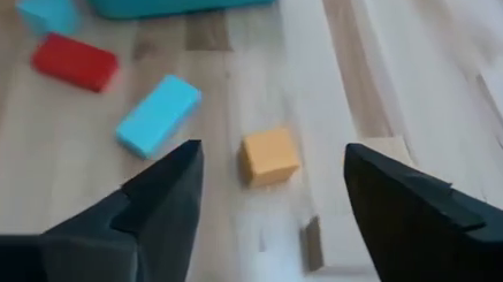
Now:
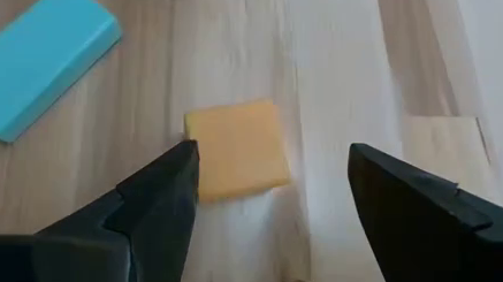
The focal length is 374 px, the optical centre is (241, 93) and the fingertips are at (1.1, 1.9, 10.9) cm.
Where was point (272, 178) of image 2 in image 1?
[290, 165]
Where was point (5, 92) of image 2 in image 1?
[148, 132]
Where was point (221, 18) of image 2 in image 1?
[252, 90]
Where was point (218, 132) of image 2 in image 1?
[260, 145]
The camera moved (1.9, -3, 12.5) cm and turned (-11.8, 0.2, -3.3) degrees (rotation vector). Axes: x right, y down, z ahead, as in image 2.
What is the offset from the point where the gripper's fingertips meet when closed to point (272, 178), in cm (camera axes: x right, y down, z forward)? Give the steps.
In image 1: (290, 165)
Lens distortion: small
Without the rotation = (290, 165) rotated by (11.8, -0.2, 3.3) degrees = (286, 90)
Parallax in y = 90 - 178 = -88 px
Pixels from centre = 90 - 93 = -3 px
Depth = (focal length × move down - pixels from centre × move ahead) / parallax = (374 × (-3) - (-3) × 12.5) / (-88) = (-1122 - (-37.5)) / (-88) = -1084.5 / (-88) = 12.3 cm
Right of the camera = (x - centre x) × depth / focal length = (272 - 241) × 12.3 / 374 = 1.0 cm
Down from the camera = (y - centre y) × depth / focal length = (178 - 93) × 12.3 / 374 = 2.8 cm
Offset = (right, down, depth) - fingertips = (1.0, 2.8, 12.3) - (1.1, 1.9, 10.9) = (-0.1, 0.9, 1.4) cm
Between the fingers? maybe
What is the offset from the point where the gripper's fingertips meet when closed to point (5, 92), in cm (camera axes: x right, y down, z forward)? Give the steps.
In image 1: (148, 132)
Lens distortion: small
Without the rotation = (148, 132) rotated by (11.8, -0.2, 3.3) degrees = (147, 49)
Parallax in x = 147 - 5 = 142 px
Pixels from centre = 147 - 241 = -94 px
Depth = (focal length × move right - pixels from centre × move ahead) / parallax = (374 × 1.9 - (-94) × 12.5) / 142 = (710.6 - (-1175)) / 142 = 1885.6 / 142 = 13.3 cm
Right of the camera = (x - centre x) × depth / focal length = (5 - 241) × 13.3 / 374 = -8.4 cm
Down from the camera = (y - centre y) × depth / focal length = (92 - 93) × 13.3 / 374 = 0.0 cm
Offset = (right, down, depth) - fingertips = (-8.4, 0.0, 13.3) - (1.1, 1.9, 10.9) = (-9.5, -1.9, 2.4) cm
Between the fingers? no
